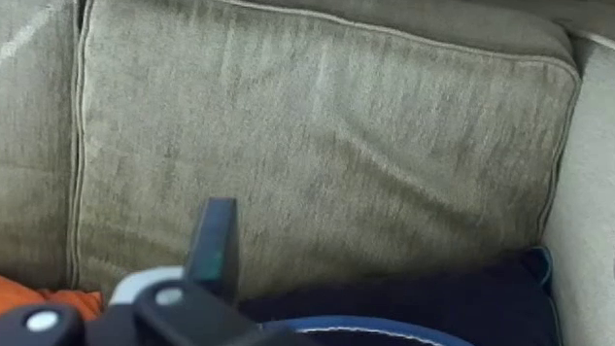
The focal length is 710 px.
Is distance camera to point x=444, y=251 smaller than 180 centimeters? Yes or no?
Yes.
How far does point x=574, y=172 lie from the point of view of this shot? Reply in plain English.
Measured from the camera, point x=574, y=172 is 73.9 centimeters away.
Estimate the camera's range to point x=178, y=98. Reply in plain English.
Point x=178, y=98 has a depth from the camera of 80.5 centimeters.
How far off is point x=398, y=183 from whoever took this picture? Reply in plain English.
Point x=398, y=183 appears at a camera distance of 79.0 centimeters.
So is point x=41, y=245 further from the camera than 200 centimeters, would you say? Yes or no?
No.
